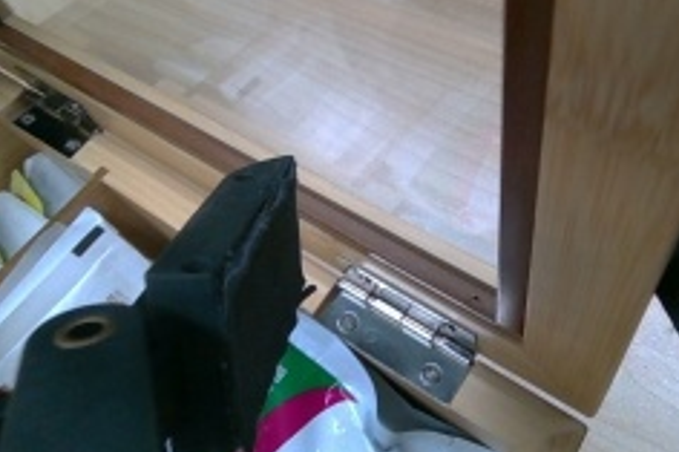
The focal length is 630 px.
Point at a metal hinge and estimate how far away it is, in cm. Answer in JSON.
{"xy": [395, 332], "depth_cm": 14.5}
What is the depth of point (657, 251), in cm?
7.2
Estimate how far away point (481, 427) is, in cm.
13.1
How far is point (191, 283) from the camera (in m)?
0.066
